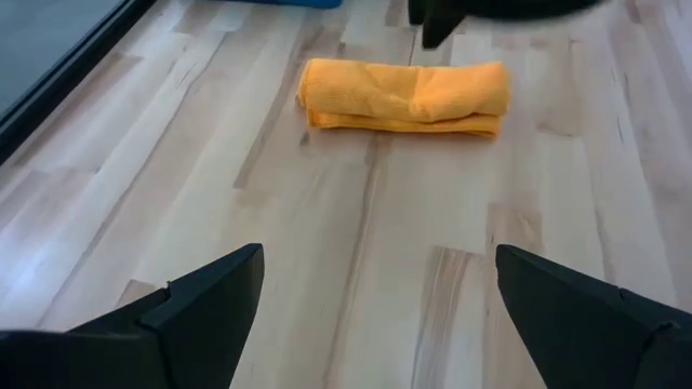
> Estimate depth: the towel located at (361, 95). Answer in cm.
32.2
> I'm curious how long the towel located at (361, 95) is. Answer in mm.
192
